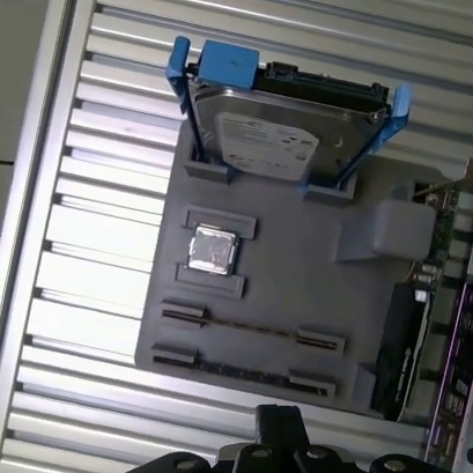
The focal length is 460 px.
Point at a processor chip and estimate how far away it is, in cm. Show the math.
Position in the image: (213, 245)
Endpoints: (190, 244), (234, 255)
Size in pixels = √((234 − 190)² + (255 − 244)²) = 45 px
Actual size ≈ 3.5 cm
Distance from the camera = focal length × actual size ÷ size in pixels = 460 × 3.5 ÷ 45 = 35.8 cm
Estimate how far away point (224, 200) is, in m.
0.366
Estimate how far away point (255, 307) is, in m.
0.368
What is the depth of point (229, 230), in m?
0.358
